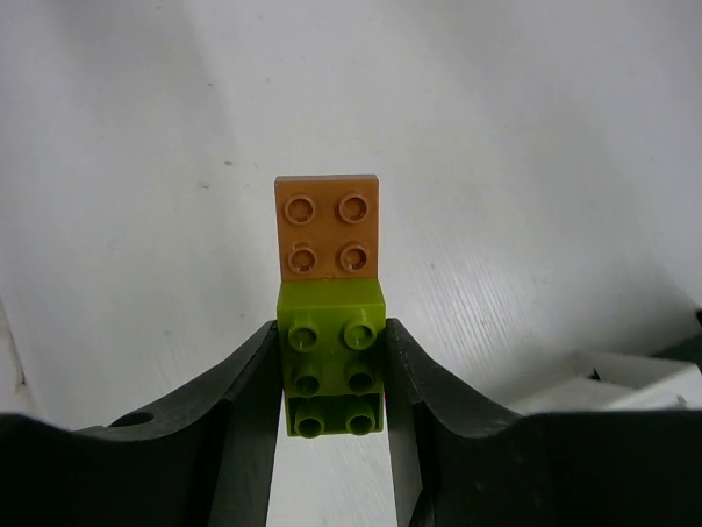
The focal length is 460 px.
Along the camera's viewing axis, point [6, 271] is 36.5 cm out.
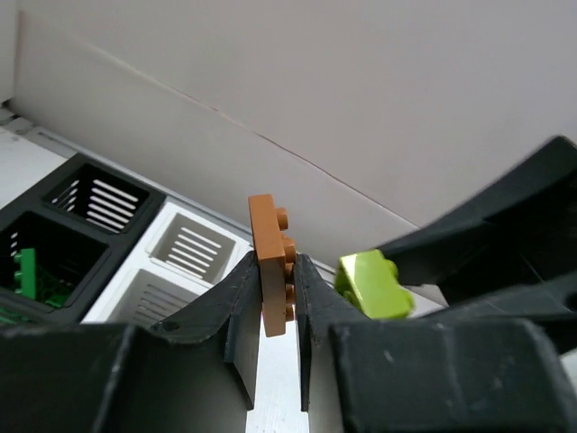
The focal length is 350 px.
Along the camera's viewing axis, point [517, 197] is 16.5 cm out.
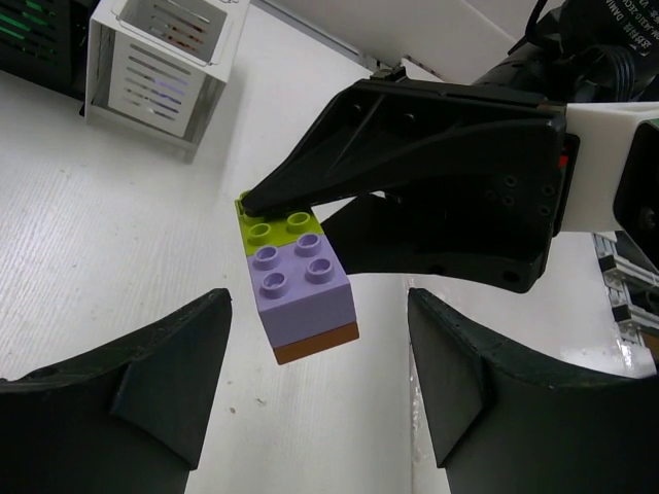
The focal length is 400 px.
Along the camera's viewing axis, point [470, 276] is 19.0 cm out.
